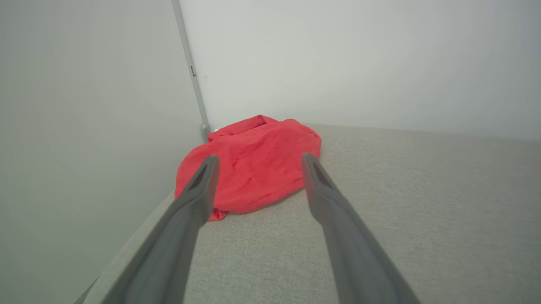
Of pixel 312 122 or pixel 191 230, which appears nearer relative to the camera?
pixel 191 230

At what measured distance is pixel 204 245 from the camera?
0.25 meters

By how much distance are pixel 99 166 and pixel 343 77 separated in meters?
0.67

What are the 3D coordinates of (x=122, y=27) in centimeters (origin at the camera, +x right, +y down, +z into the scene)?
(-34.9, -28.5, 47.8)

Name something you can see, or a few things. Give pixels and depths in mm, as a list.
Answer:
- garment (254, 173): 318 mm
- grey metal strip (197, 90): 764 mm

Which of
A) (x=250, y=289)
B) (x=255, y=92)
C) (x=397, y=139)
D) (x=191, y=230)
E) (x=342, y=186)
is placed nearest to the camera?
(x=191, y=230)

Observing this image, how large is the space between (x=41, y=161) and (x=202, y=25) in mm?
541

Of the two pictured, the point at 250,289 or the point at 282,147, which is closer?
the point at 250,289

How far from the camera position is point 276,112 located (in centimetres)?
72.7

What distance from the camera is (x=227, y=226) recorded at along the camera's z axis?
270mm

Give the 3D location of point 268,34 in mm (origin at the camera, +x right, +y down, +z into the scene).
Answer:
(-4, -329, 603)

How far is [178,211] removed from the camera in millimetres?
72

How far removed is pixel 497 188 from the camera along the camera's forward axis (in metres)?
0.26

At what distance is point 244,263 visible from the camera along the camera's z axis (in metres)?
0.23

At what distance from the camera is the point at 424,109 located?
574 millimetres

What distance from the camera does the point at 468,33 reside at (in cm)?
46.5

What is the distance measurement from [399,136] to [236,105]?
0.54 meters

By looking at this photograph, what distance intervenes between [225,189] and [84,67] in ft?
1.35
